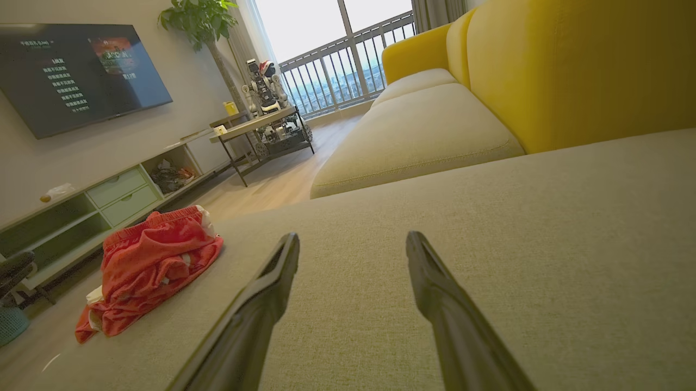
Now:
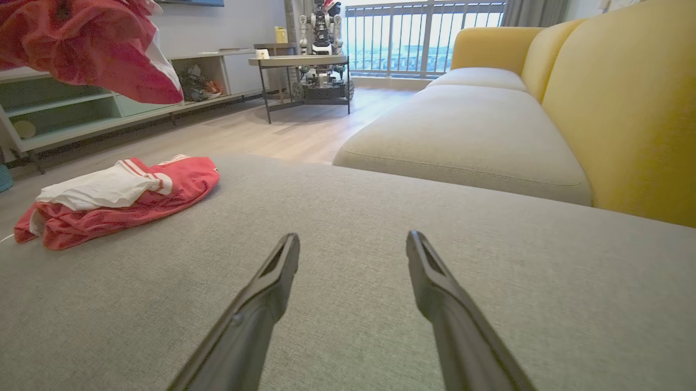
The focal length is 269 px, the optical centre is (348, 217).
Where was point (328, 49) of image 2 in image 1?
[276, 105]
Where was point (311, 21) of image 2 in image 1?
[253, 88]
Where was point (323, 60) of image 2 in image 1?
[275, 117]
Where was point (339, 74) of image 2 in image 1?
[293, 122]
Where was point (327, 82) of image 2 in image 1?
[285, 133]
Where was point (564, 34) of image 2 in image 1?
[466, 22]
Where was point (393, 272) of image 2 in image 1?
[367, 252]
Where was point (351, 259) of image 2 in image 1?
[337, 256]
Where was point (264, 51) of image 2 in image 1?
[221, 127]
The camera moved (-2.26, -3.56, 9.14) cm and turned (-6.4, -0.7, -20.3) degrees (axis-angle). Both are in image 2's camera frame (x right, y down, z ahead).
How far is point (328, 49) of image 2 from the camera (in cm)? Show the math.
In image 1: (276, 105)
Lens distortion: small
With the camera's turn undone = (276, 105) rotated by (6.4, 0.7, 20.3) degrees = (326, 50)
Parallax in x = 326 - 328 = -2 px, too small to triangulate
Depth ≈ 270.1 cm
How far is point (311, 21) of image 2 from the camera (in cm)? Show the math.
In image 1: (253, 88)
Lens distortion: small
With the camera's turn undone = (253, 88) rotated by (6.4, 0.7, 20.3) degrees = (310, 23)
Parallax in y = 23 - 21 = 2 px, too small to triangulate
Depth ≈ 262.6 cm
